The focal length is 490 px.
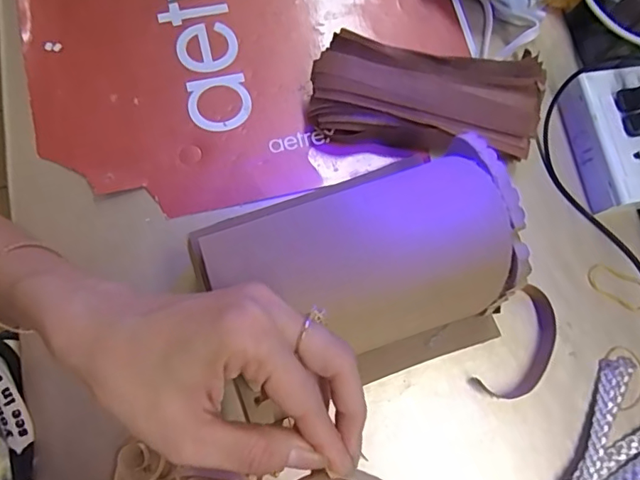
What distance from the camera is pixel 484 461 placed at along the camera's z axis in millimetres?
383

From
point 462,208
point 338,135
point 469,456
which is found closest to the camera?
point 462,208

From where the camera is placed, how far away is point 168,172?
416 mm

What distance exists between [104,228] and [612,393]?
0.428 metres

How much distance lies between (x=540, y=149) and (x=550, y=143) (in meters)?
0.013

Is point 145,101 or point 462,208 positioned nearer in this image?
point 462,208

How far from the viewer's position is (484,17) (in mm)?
479

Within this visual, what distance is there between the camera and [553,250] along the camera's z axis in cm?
43.3

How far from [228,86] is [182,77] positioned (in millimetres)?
42

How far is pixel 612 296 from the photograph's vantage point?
0.429 m

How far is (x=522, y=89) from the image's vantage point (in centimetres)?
41.4

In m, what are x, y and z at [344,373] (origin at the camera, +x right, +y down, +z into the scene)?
(0.010, 0.057, 0.209)

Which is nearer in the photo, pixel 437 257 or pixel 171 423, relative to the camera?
pixel 171 423

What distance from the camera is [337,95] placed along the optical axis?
1.352ft

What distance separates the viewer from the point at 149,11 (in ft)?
1.487

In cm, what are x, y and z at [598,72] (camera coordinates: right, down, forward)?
(24.3, -14.7, 44.2)

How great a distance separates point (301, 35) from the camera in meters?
0.467

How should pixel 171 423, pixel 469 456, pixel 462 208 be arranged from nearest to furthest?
pixel 171 423 → pixel 462 208 → pixel 469 456

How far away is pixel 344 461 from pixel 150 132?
32.5cm

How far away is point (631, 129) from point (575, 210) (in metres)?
0.079

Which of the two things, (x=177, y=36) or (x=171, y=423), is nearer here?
(x=171, y=423)

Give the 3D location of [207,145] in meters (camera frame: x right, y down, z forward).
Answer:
(-0.098, -0.082, 0.425)

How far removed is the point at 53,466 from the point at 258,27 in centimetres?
40.6
